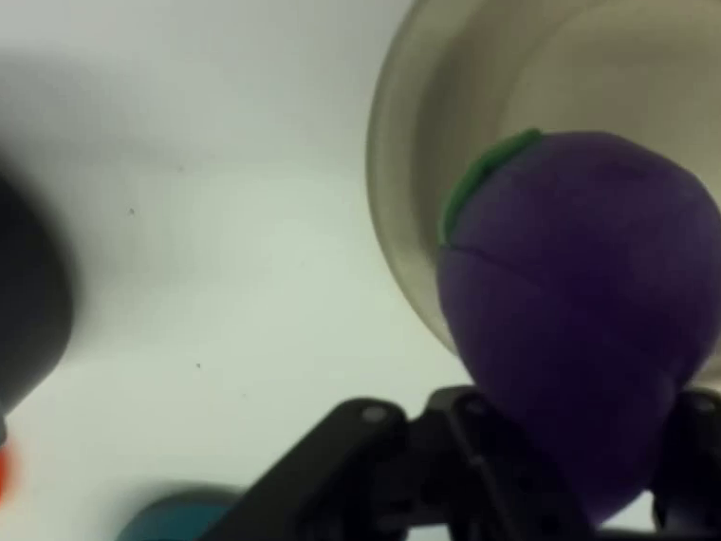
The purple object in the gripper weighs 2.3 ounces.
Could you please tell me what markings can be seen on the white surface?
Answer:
A few small dark specks
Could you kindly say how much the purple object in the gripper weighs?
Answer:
2.3 ounces
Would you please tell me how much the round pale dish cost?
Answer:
I can't tell the dish's price from the photo.
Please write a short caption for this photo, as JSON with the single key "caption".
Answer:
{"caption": "A black gripper holding a soft purple object with a green top over a pale bowl"}
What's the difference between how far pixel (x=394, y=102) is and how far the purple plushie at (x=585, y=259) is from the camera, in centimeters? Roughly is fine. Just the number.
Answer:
6
